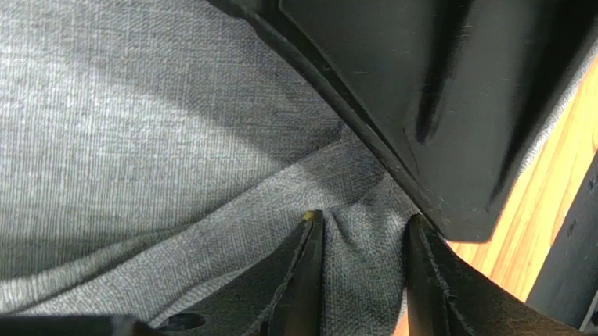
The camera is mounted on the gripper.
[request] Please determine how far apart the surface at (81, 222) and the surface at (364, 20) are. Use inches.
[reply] 4 inches
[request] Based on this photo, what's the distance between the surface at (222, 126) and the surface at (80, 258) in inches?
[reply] 2 inches
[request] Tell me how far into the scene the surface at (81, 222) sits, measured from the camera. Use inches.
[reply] 6 inches
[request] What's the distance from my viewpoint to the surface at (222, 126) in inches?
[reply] 6 inches
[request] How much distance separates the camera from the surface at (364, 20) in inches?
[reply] 4 inches
